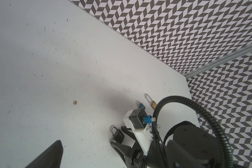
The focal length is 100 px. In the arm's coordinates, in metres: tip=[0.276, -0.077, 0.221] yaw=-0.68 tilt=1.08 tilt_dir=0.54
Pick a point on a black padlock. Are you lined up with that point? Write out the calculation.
Black padlock: pixel (117, 135)
Where the gripper would land if lowered vertically: (64, 148)
Gap right in the image: about 0.142 m
Gap up in the image: about 0.033 m
Image right, in the arm's axes = (cos(yaw), sin(yaw)) = (cos(-0.68), sin(-0.68)) = (0.778, -0.629)
Image up, in the arm's axes = (-sin(yaw), cos(yaw)) = (0.629, 0.778)
Move = gap right * image right + gap up * image up = 0.142 * (0.778, -0.629) + 0.033 * (0.629, 0.778) = (0.131, -0.064) m
New position = tip + move = (0.276, -0.077) + (0.131, -0.064) = (0.407, -0.141) m
Distance to move = sqrt(0.131^2 + (-0.064)^2) = 0.146 m
Lined up (within 0.02 m)? 0.146 >= 0.02, so no
